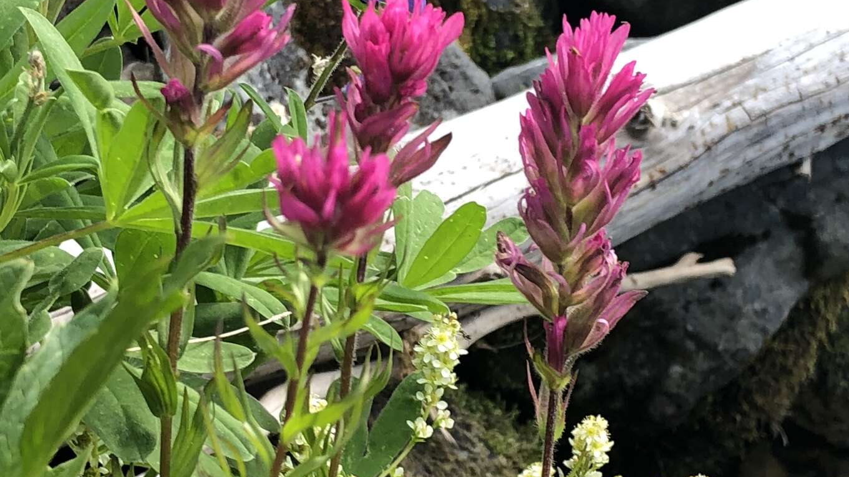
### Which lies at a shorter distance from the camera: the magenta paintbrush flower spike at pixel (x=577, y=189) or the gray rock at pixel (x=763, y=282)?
The magenta paintbrush flower spike

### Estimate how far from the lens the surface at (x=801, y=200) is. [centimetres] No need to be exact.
Around 101 cm

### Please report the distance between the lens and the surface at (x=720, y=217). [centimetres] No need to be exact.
Around 99 cm

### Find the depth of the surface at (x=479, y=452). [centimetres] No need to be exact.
Around 78 cm

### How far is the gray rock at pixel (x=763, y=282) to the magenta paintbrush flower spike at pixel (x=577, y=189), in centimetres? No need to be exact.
Around 72 cm

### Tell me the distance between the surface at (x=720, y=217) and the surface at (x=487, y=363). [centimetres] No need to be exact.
Around 20 cm

